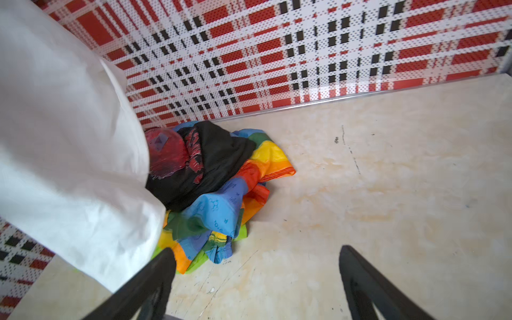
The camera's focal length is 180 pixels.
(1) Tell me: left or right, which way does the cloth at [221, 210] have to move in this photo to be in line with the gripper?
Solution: Right.
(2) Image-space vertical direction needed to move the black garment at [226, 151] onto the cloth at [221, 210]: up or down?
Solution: Down.
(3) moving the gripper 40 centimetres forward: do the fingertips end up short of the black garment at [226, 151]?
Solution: No.
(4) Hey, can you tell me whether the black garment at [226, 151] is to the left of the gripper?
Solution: Yes.
